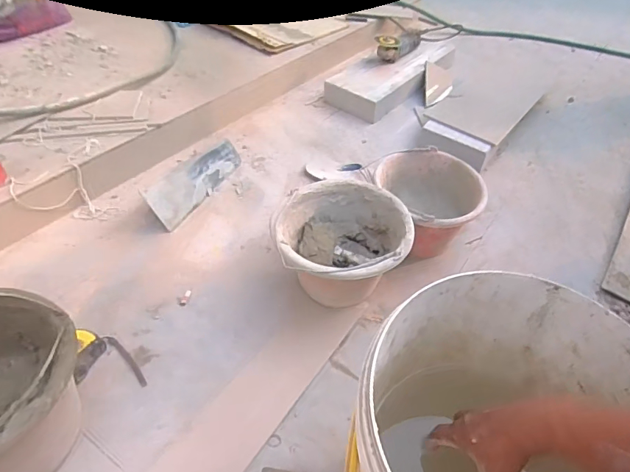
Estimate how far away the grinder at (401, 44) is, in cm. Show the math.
Edge pixels: (376, 50), (420, 43)
Actual span ≈ 14.8 cm
Span in the image = √((420 - 376)² + (50 - 43)²) = 45 px
Focal length ≈ 440 px
Depth = focal length × actual span / span in the image = 440 × 14.8 / 45 = 144.7 cm
